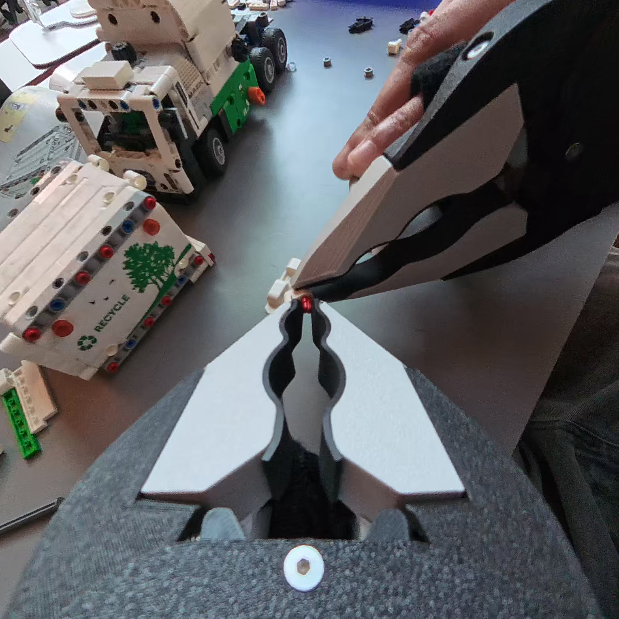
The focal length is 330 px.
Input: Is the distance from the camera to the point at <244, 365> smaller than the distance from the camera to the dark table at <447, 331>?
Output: Yes.
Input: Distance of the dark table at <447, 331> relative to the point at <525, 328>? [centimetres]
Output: Approximately 3.8 cm.
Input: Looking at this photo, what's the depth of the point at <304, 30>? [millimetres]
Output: Approximately 371 mm.
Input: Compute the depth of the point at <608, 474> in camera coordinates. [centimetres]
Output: Approximately 23.3 cm.
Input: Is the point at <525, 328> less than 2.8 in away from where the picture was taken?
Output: No.
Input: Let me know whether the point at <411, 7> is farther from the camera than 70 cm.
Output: No.
